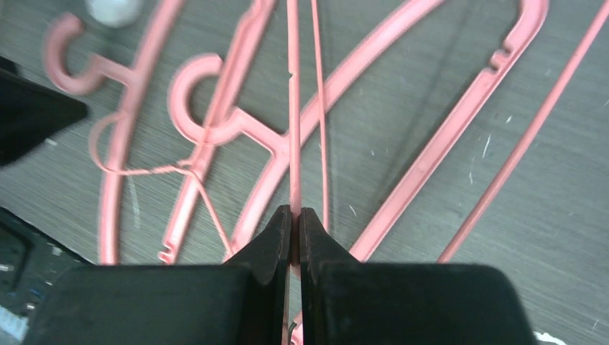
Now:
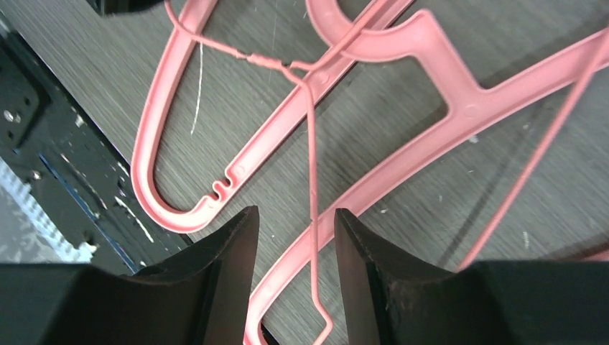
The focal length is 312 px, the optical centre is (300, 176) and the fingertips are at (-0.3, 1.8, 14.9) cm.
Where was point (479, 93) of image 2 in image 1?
[282, 138]
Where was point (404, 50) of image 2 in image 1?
[236, 131]
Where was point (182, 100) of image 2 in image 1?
[125, 208]
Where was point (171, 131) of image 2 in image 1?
[124, 232]
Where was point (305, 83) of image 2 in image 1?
[191, 172]
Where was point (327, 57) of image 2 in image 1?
[198, 151]
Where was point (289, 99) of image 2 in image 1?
[187, 183]
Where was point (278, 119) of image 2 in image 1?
[185, 198]
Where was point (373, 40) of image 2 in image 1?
[218, 131]
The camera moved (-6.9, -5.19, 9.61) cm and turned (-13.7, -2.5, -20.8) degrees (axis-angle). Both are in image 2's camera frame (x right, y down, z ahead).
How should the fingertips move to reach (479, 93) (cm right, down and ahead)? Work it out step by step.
In image 1: (282, 138)
Lens distortion: small
Without the rotation = (282, 138) rotated by (13.7, 2.5, 20.8) degrees = (324, 58)
Disparity in x = 324 - 479 = -155 px
Pixels from centre = 324 - 300 = 24 px
Depth = (focal length × move right - pixels from centre × move ahead) / disparity = (312 × (-6.9) - 24 × 9.61) / (-155) = (-2152.8 - 230.64) / (-155) = -2383.44 / (-155) = 15.4 cm
Right of the camera = (x - centre x) × depth / focal length = (479 - 300) × 15.4 / 312 = 8.8 cm
Down from the camera = (y - centre y) × depth / focal length = (93 - 176) × 15.4 / 312 = -4.1 cm
From the fingertips = (right, down, depth) - fingertips = (8.8, -4.1, 15.4) - (-0.3, 1.8, 14.9) = (9.1, -5.9, 0.5) cm
Would the fingertips close on that exact spot? no
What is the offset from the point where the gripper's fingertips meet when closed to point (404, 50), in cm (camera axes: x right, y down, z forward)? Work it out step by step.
In image 1: (236, 131)
Lens distortion: small
Without the rotation = (236, 131) rotated by (13.7, 2.5, 20.8) degrees = (281, 33)
Disparity in x = 281 - 404 = -123 px
Pixels from centre = 281 - 300 = -19 px
Depth = (focal length × move right - pixels from centre × move ahead) / disparity = (312 × (-6.9) - (-19) × 9.61) / (-123) = (-2152.8 - (-182.59)) / (-123) = -1970.21 / (-123) = 16.0 cm
Right of the camera = (x - centre x) × depth / focal length = (404 - 300) × 16.0 / 312 = 5.3 cm
Down from the camera = (y - centre y) × depth / focal length = (50 - 176) × 16.0 / 312 = -6.5 cm
From the fingertips = (right, down, depth) - fingertips = (5.3, -6.5, 16.0) - (-0.3, 1.8, 14.9) = (5.6, -8.3, 1.1) cm
Would the fingertips close on that exact spot? no
